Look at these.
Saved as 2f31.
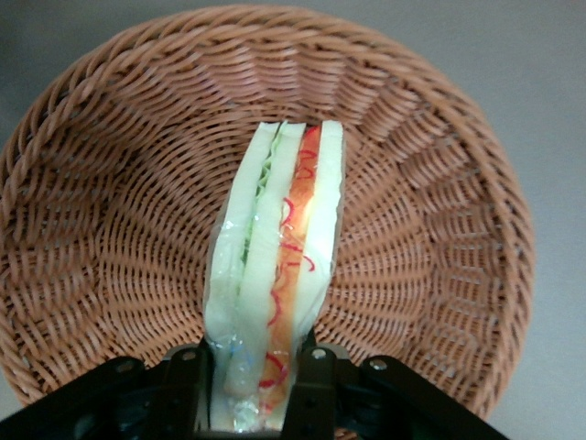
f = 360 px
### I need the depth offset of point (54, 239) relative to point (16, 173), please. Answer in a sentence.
The depth of point (54, 239) exceeds that of point (16, 173) by 0.031 m.

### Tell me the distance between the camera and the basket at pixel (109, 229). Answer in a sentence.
In this image, the depth of the basket at pixel (109, 229) is roughly 0.221 m.

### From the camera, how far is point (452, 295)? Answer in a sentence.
In this image, the depth of point (452, 295) is roughly 0.217 m.

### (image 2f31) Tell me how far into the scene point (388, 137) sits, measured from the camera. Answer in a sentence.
The range from the camera to point (388, 137) is 0.201 m.

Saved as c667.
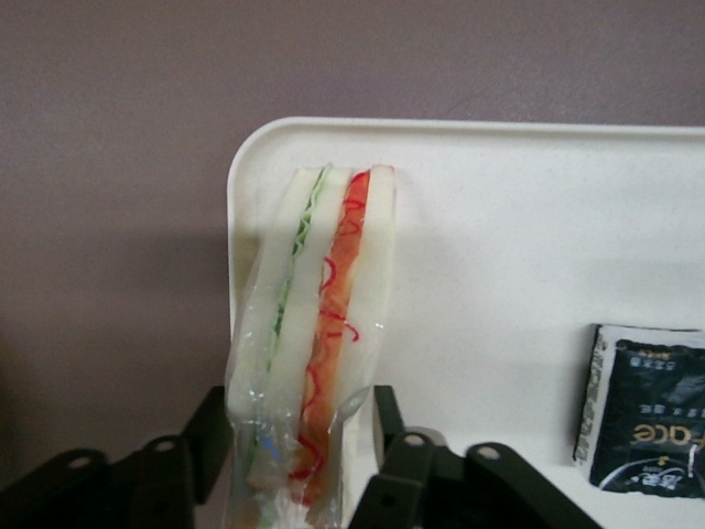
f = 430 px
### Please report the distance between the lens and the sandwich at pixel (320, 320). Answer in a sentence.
The range from the camera to the sandwich at pixel (320, 320) is 0.159 m.

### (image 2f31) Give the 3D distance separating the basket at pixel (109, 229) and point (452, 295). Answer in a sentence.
The direct distance between the basket at pixel (109, 229) and point (452, 295) works out to 0.217 m.

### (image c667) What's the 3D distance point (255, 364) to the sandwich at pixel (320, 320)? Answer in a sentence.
The Euclidean distance from point (255, 364) to the sandwich at pixel (320, 320) measures 0.028 m.

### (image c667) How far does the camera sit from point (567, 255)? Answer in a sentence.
From the lens, point (567, 255) is about 0.206 m away.

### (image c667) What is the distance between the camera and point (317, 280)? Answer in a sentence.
Point (317, 280) sits 0.161 m from the camera.

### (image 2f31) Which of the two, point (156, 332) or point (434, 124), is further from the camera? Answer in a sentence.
As for point (156, 332) and point (434, 124), the farther away is point (156, 332).

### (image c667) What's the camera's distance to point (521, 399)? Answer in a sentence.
The distance between the camera and point (521, 399) comes out to 0.221 m.

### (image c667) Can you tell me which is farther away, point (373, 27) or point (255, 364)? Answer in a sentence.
Looking at point (373, 27) and point (255, 364), the one further back is point (373, 27).

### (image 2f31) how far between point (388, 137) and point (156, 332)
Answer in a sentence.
A string stretched from point (388, 137) to point (156, 332) would measure 0.195 m.

